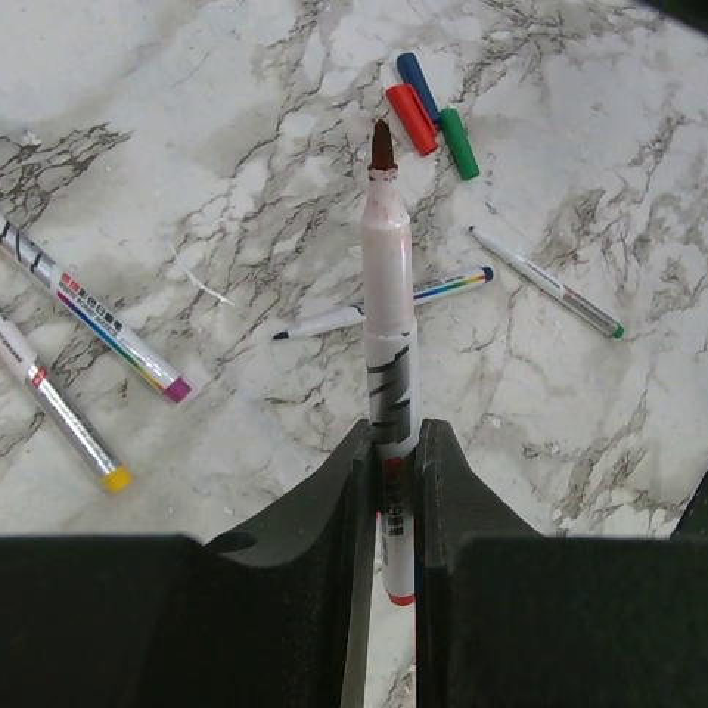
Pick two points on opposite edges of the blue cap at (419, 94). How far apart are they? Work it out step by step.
Actual span ≈ 4.1 cm
Opposite edges: (402, 53), (430, 120)
Span in pixels = √((430 - 402)² + (120 - 53)²) = 73 px
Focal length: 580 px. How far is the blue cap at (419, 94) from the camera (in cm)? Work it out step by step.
Depth = focal length × actual span / span in pixels = 580 × 4.1 / 73 = 32.6 cm
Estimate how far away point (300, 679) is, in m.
0.062
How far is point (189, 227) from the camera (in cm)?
26.1
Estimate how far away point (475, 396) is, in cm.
32.7
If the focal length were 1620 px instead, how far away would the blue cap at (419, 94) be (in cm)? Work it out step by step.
Depth = focal length × actual span / span in pixels = 1620 × 4.1 / 73 = 91.0 cm
